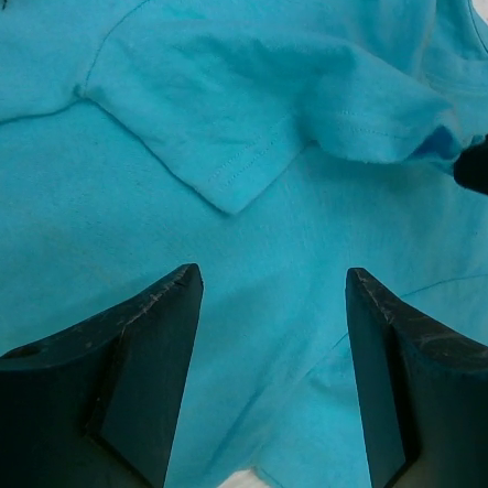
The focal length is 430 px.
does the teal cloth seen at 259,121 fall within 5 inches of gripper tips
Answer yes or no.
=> yes
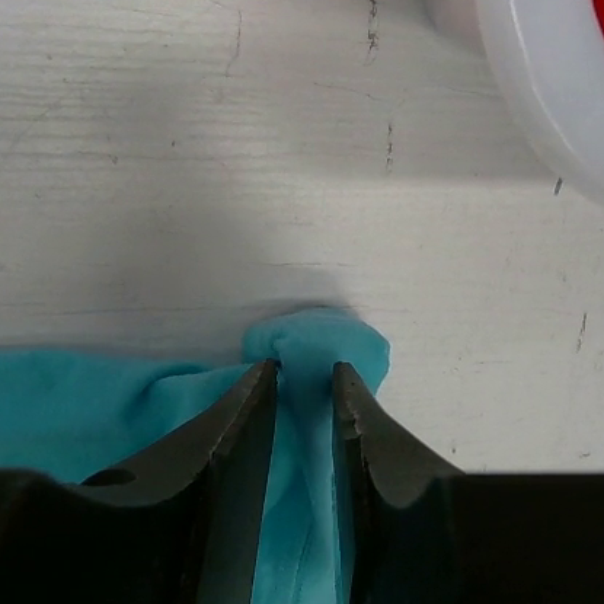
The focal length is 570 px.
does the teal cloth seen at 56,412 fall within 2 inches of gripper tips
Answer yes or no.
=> no
